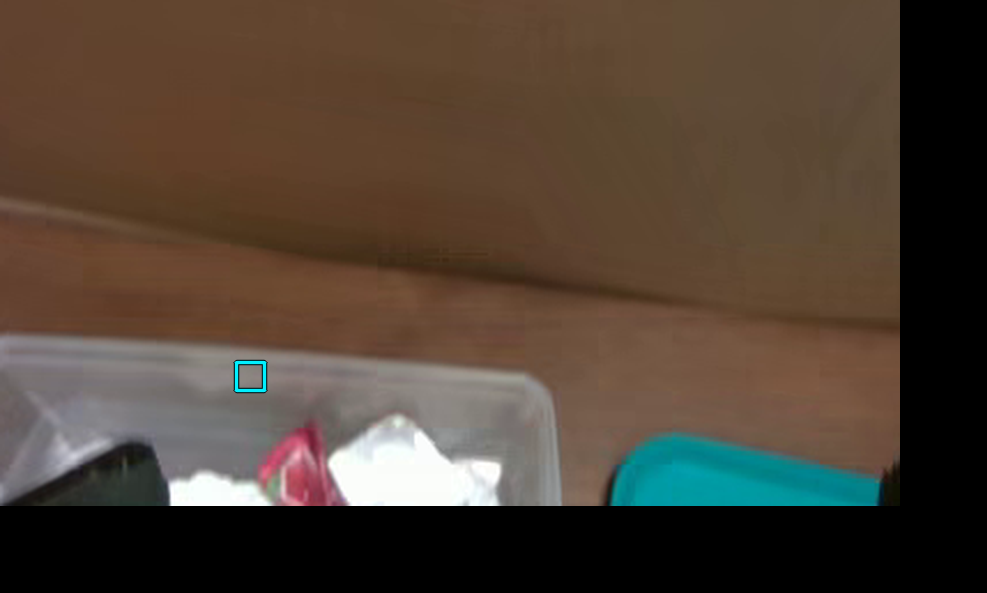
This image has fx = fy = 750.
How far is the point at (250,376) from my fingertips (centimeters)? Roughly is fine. 36
